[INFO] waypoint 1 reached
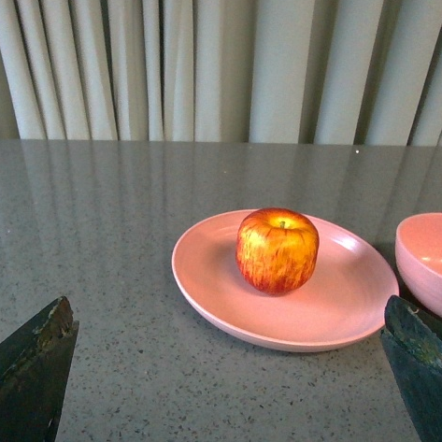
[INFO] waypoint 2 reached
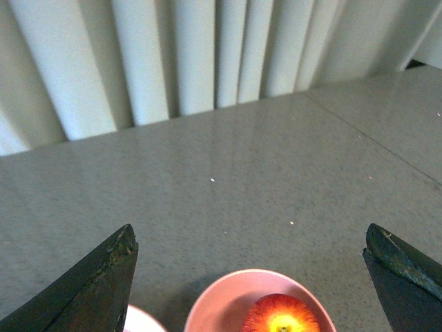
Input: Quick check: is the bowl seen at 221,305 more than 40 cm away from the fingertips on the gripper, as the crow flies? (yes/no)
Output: no
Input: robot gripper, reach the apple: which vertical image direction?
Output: down
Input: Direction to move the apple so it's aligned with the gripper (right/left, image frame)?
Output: left
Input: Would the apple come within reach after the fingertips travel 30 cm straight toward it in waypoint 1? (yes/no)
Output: yes
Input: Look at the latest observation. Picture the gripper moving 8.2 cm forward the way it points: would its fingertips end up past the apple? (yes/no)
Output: yes
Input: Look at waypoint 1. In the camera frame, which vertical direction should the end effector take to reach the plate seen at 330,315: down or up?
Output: down
